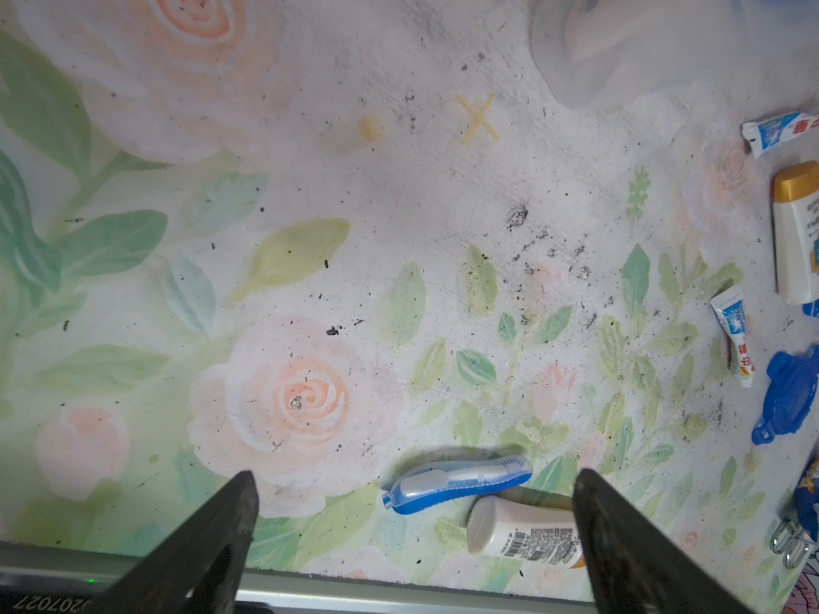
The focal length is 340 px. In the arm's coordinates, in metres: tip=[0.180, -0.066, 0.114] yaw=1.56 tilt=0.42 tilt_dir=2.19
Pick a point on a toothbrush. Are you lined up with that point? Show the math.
Toothbrush: at (457, 480)
Going straight down, the gripper lands at: (354, 350)
Offset right in the image ≈ 0.061 m
Offset up in the image ≈ -0.087 m
Image right, in the arm's axes = (cos(yaw), sin(yaw)) = (cos(1.56), sin(1.56)) = (0.011, 1.000)
Image up, in the arm's axes = (-sin(yaw), cos(yaw)) = (-1.000, 0.011)
Move = offset right * image right + offset up * image up = 0.061 * (0.011, 1.000) + (-0.087) * (-1.000, 0.011) = (0.088, 0.060) m
Goal = tip + move = (0.180, -0.066) + (0.088, 0.060) = (0.268, -0.006) m
Length of the move = sqrt(0.088^2 + 0.060^2) = 0.107 m
Lined up (within 0.02 m)? 0.107 >= 0.02, so no
